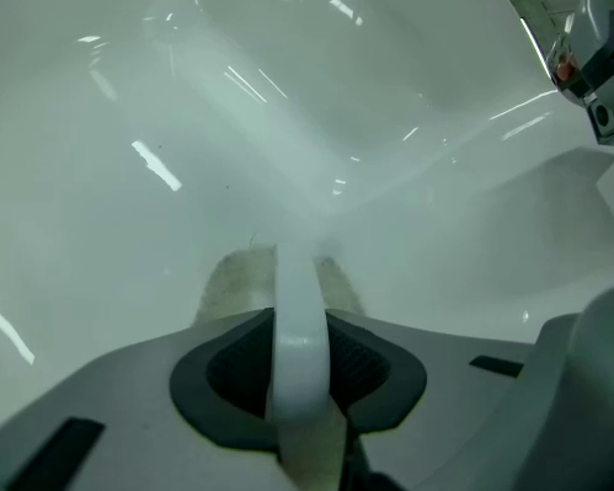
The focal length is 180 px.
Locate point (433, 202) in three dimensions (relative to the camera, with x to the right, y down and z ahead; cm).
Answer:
(20.6, -6.4, 26.8)

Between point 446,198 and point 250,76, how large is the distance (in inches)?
14.00

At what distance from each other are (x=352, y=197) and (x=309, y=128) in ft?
0.38

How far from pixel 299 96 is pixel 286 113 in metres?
0.04

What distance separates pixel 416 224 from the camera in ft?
0.91

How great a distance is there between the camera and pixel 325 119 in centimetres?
23.3

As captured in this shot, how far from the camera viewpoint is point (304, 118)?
0.744 feet

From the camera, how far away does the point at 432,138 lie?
240 millimetres

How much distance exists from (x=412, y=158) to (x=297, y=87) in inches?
8.09

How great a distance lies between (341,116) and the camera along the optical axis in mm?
235

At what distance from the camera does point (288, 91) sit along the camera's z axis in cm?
21.2

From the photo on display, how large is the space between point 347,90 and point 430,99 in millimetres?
132

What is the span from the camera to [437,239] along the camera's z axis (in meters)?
0.28

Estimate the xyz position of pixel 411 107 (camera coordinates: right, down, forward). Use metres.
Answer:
(0.166, -0.203, 0.221)

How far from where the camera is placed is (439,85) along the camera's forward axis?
19.0 centimetres

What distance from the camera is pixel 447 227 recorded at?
27.4 centimetres

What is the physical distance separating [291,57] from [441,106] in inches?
9.62

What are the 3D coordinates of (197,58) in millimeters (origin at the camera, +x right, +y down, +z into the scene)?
(-145, -252, 151)
